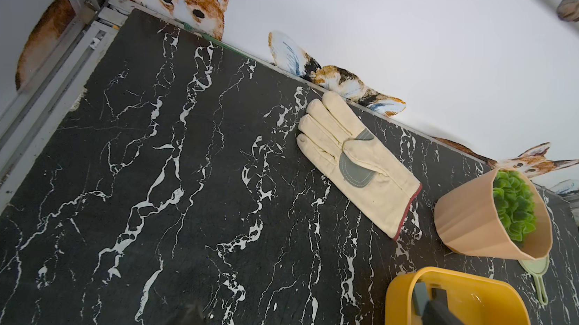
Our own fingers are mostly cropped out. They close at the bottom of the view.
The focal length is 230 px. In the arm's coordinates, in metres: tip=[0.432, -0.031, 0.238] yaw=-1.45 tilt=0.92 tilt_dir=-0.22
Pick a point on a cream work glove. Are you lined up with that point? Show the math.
Cream work glove: pixel (338, 144)
Where the gripper would land, going straight down: (243, 292)
Gap right in the image ≈ 0.132 m
Gap up in the image ≈ 0.215 m
Image right, in the arm's axes = (cos(yaw), sin(yaw)) = (cos(-1.45), sin(-1.45)) = (0.121, -0.993)
Image up, in the arm's axes = (-sin(yaw), cos(yaw)) = (0.993, 0.121)
Move = gap right · image right + gap up · image up = 0.132 · (0.121, -0.993) + 0.215 · (0.993, 0.121) = (0.229, -0.105) m
Target = tip + move = (0.432, -0.031) + (0.229, -0.105) = (0.661, -0.136) m
Distance to move = √(0.229² + (-0.105)²) = 0.252 m
Lined up (within 0.02 m)? 0.252 ≥ 0.02, so no
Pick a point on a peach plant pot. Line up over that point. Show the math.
Peach plant pot: pixel (470, 229)
Where the gripper would land, going straight down: (243, 292)
Gap right in the image ≈ 0.327 m
Gap up in the image ≈ 0.080 m
Image right, in the arm's axes = (cos(yaw), sin(yaw)) = (cos(-1.45), sin(-1.45)) = (0.121, -0.993)
Image up, in the arm's axes = (-sin(yaw), cos(yaw)) = (0.993, 0.121)
Move = gap right · image right + gap up · image up = 0.327 · (0.121, -0.993) + 0.080 · (0.993, 0.121) = (0.119, -0.315) m
Target = tip + move = (0.432, -0.031) + (0.119, -0.315) = (0.551, -0.346) m
Distance to move = √(0.119² + (-0.315)²) = 0.337 m
Lined up before moving (within 0.02 m)? 0.337 ≥ 0.02, so no
